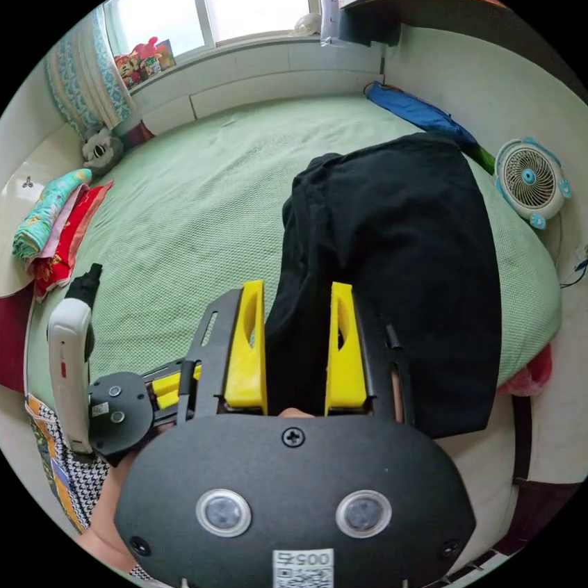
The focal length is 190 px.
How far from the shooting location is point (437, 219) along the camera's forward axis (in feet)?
0.614

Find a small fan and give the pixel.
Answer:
(529, 180)

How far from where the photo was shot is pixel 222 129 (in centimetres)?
75.8

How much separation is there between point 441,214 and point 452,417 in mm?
240

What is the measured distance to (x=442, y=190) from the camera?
0.192 meters

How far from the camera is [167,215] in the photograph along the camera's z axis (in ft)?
1.586

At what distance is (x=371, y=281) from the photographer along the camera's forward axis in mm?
196

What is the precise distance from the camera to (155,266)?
0.417m

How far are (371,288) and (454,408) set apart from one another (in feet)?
0.564

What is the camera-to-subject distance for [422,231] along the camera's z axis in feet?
0.624

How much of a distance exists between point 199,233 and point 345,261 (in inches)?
15.31

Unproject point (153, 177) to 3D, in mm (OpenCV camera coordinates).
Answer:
(-616, -499, 630)

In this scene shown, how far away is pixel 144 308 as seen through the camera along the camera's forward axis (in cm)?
37.7

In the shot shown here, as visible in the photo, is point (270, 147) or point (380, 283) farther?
point (270, 147)

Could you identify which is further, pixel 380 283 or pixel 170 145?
pixel 170 145

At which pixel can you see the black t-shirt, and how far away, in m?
[389,258], 0.196 m

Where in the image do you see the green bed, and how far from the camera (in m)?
(194,209), 0.475 m

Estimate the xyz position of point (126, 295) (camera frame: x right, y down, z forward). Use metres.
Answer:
(-0.431, 0.007, 0.396)

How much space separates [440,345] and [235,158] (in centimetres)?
75.7

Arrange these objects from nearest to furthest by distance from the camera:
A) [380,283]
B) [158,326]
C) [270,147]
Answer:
[380,283], [158,326], [270,147]
